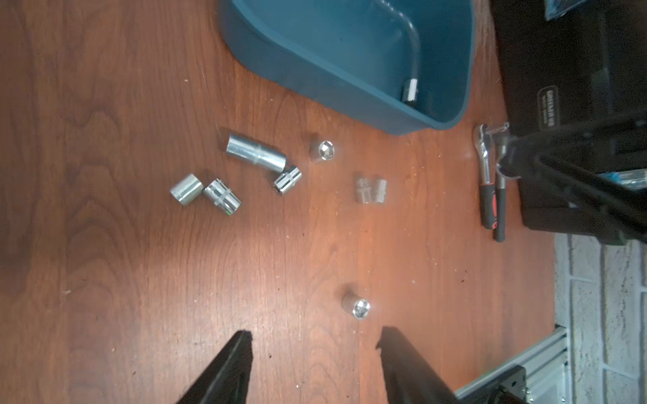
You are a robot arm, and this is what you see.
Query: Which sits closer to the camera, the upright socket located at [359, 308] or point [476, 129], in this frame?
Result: the upright socket located at [359, 308]
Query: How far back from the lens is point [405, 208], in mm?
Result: 282mm
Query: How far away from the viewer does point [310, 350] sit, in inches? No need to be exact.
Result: 9in
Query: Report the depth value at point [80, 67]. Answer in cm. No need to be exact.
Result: 15cm
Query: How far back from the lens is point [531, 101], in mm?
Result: 362mm
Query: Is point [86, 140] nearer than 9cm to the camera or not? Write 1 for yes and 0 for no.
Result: 0
